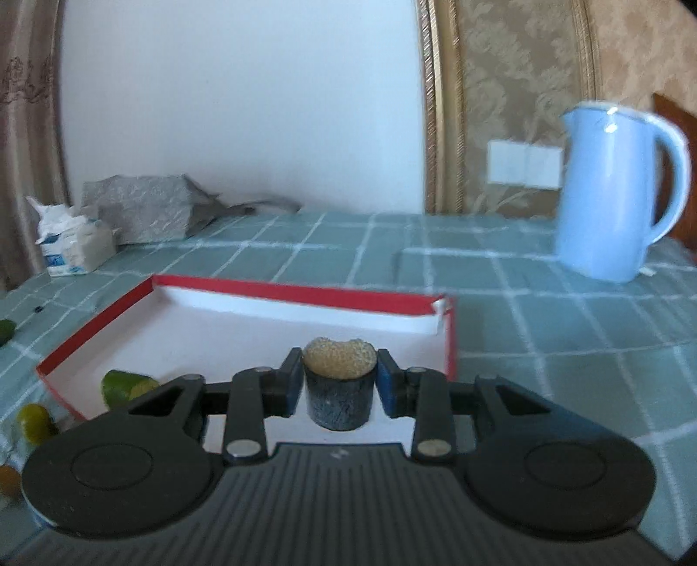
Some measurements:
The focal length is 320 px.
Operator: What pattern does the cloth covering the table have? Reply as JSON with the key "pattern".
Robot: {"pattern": "checked"}
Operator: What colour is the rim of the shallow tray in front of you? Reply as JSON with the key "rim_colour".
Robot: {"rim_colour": "red"}
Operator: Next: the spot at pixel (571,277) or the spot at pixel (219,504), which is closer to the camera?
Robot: The spot at pixel (219,504)
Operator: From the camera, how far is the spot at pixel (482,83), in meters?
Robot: 0.517 meters
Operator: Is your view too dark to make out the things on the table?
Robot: No, the scene is bright enough to make them out.
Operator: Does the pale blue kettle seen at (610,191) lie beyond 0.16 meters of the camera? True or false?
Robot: True
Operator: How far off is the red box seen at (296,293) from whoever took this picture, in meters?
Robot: 0.295 meters
